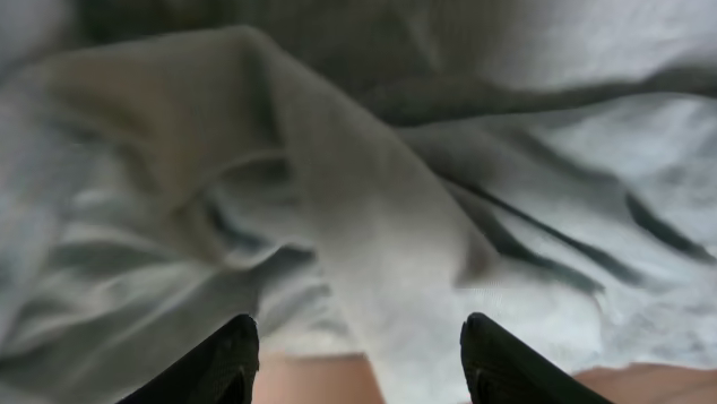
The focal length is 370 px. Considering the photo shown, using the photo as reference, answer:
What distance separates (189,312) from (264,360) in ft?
0.143

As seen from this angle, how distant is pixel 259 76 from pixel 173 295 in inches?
2.62

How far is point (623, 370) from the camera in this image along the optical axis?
8.42 inches

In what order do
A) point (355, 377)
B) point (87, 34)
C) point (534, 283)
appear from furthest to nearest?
point (355, 377)
point (534, 283)
point (87, 34)

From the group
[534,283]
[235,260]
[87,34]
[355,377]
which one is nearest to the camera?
[87,34]

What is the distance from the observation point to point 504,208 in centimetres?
11.5

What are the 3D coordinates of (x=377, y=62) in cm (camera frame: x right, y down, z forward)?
(0.5, -3.6, 9.4)

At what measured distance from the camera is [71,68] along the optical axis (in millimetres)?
74

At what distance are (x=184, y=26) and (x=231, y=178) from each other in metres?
0.036

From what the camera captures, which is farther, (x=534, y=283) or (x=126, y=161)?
(x=534, y=283)

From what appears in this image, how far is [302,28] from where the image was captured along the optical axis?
86 mm

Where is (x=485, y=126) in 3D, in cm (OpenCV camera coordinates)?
(3.7, -2.2, 10.7)

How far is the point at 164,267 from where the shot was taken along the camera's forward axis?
0.321ft

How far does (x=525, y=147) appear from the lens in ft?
0.365

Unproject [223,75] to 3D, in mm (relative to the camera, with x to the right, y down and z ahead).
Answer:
(-31, -29, 83)

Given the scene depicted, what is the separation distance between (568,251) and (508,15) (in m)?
0.079

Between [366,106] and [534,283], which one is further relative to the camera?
[534,283]

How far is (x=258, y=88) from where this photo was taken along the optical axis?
0.085 meters

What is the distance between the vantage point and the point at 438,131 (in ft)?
0.344

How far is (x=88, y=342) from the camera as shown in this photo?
0.335 feet

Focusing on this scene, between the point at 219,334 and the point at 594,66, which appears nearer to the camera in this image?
the point at 219,334

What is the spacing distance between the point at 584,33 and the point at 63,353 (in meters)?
0.171

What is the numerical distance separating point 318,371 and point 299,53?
12.2 centimetres
